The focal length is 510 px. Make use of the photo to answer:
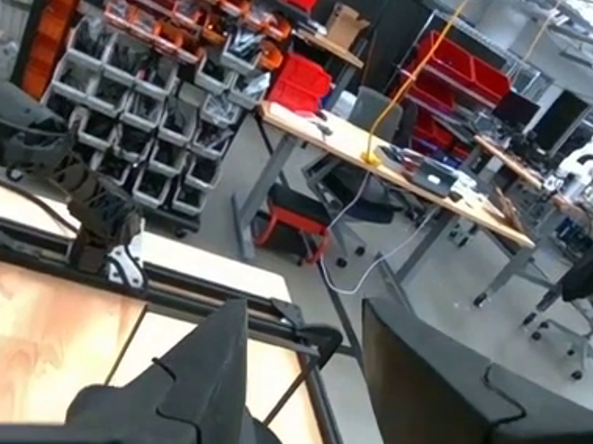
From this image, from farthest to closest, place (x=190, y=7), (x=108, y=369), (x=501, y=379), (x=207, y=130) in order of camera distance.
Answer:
(x=207, y=130) → (x=190, y=7) → (x=108, y=369) → (x=501, y=379)

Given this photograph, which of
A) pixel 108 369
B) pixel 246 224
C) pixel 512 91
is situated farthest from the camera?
pixel 512 91

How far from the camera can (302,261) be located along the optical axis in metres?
2.972

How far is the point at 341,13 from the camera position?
16.187 feet

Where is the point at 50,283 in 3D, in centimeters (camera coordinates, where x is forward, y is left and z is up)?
(67.2, 33.9, -8.5)

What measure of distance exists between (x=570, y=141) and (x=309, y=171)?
316.5 centimetres

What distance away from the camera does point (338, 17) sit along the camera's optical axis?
494.6cm

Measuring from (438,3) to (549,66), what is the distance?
1288 millimetres

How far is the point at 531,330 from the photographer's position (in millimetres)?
3914

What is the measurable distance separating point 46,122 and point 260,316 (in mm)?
517

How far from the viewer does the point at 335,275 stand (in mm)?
3059

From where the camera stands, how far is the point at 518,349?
3.528 m

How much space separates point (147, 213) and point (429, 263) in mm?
2397

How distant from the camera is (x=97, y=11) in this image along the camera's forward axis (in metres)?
2.004

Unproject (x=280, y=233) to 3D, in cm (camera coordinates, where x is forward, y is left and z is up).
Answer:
(288.4, 9.5, -6.8)

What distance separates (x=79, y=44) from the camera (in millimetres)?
2018

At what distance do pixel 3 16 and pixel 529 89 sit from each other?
4775mm

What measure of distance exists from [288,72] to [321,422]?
6.470ft

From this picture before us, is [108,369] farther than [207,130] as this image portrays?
No

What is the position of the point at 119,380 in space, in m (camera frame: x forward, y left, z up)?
(0.606, 0.219, -0.196)

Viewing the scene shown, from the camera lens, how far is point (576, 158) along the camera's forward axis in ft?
11.556

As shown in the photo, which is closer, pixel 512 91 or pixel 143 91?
pixel 143 91
